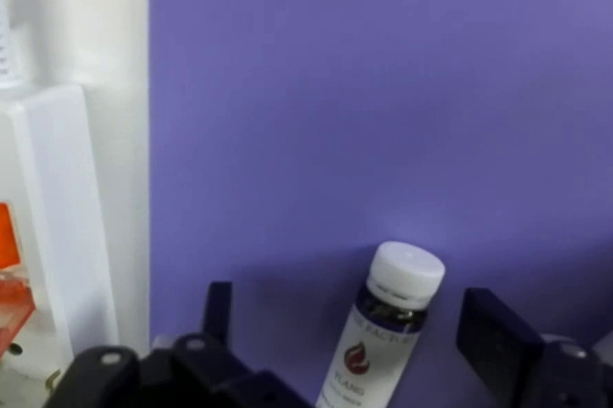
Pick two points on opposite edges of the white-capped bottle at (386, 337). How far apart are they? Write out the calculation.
Physical size ~ 2.4 cm
Edges: (347, 320), (413, 349)
Size in the image = sqrt((413 - 347)**2 + (349 - 320)**2) = 72 px
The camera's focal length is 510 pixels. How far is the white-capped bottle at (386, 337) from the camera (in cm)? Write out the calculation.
Depth = focal length * physical size / size in the image = 510 * 2.4 / 72 = 17.0 cm
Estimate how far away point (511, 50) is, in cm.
14.5
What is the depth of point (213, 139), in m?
0.166
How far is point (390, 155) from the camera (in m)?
0.162
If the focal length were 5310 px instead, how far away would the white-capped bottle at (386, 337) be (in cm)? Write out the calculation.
Depth = focal length * physical size / size in the image = 5310 * 2.4 / 72 = 177.0 cm
